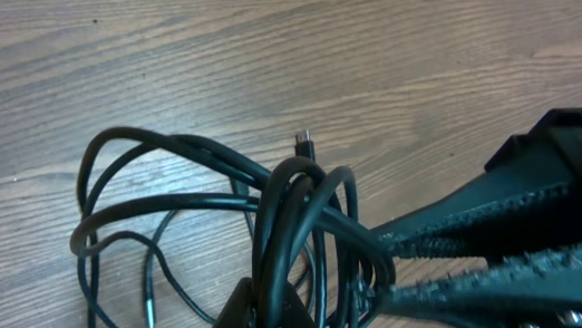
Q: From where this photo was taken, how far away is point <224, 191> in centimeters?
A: 32.6 centimetres.
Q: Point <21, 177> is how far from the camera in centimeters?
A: 26.4 centimetres.
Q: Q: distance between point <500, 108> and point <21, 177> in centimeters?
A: 55.1 centimetres.
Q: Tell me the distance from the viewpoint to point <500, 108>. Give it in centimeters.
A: 50.5 centimetres.
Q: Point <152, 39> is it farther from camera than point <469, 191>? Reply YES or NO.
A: YES.
